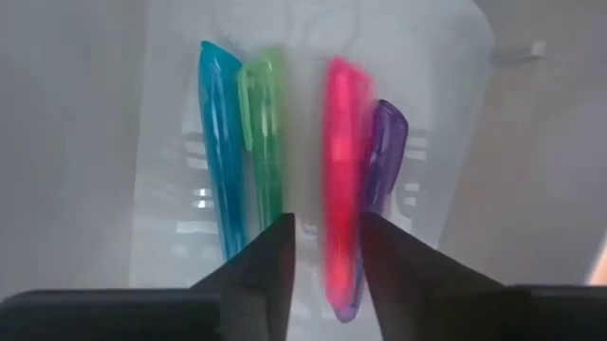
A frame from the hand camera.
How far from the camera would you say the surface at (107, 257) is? 0.128m, roughly.
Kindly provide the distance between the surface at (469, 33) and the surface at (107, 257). approx 0.166m
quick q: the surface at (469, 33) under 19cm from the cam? Yes
